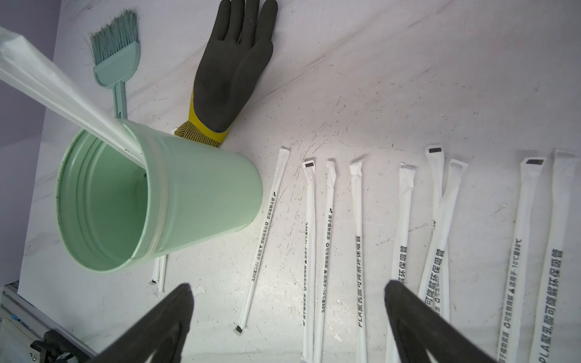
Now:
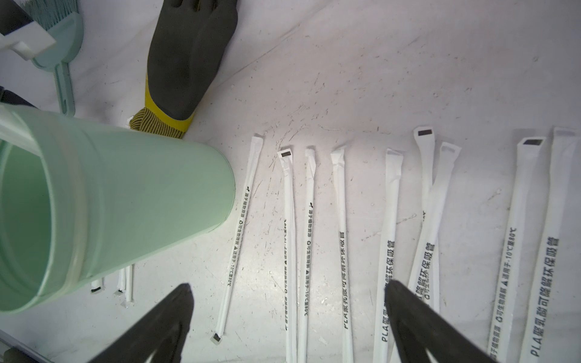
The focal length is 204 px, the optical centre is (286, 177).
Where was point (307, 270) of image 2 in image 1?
[325, 270]
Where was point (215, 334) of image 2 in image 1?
[237, 326]
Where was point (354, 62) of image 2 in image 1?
[372, 88]
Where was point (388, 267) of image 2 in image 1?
[400, 270]
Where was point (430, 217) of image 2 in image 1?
[440, 226]
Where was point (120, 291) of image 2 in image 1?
[154, 282]
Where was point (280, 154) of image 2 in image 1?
[304, 165]
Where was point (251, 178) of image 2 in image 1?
[277, 185]
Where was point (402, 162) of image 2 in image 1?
[414, 176]
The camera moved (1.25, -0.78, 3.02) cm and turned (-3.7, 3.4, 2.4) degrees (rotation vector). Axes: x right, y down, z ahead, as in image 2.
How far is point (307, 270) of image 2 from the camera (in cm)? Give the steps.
In image 1: (325, 270)
Lens distortion: small, but non-square pixels can throw off triangulation
Estimated depth: about 21.3 cm
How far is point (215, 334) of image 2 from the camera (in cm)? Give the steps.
In image 1: (237, 326)
Lens distortion: small, but non-square pixels can throw off triangulation
Estimated depth: about 24.8 cm
